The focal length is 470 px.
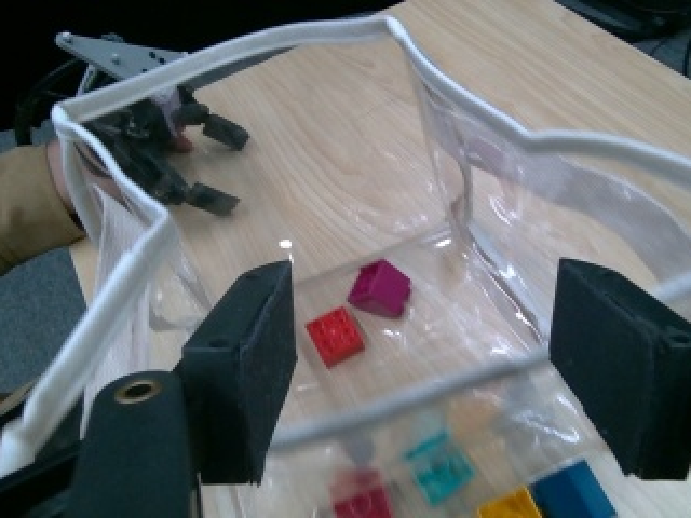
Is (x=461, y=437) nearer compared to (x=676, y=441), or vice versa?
(x=676, y=441)

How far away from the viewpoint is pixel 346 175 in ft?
1.431

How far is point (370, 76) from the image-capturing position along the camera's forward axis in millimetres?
512

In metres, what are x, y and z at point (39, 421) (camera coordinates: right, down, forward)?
(-0.078, 0.042, 0.127)

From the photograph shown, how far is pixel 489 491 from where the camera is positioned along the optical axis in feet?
0.916

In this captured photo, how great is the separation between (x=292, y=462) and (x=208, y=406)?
0.261m

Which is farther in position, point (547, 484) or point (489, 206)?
point (489, 206)

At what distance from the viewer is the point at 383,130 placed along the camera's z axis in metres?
0.463

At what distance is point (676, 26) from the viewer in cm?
139.8

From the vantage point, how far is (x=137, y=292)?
6.11 inches

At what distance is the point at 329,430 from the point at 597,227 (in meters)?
0.337

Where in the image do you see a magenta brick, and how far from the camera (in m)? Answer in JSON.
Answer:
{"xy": [381, 288], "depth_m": 0.336}

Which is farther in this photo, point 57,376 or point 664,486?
point 664,486

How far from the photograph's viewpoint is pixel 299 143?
469 millimetres

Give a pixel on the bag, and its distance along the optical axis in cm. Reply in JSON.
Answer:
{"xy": [223, 167], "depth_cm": 46.5}

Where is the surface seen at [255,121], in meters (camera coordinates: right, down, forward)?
(-0.091, -0.142, 0.494)

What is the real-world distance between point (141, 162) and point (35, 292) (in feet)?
3.542

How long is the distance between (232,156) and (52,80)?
0.151 meters

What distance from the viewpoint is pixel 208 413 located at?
0.070 m

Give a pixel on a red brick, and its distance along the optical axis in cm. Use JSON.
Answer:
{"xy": [337, 335], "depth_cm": 33.0}
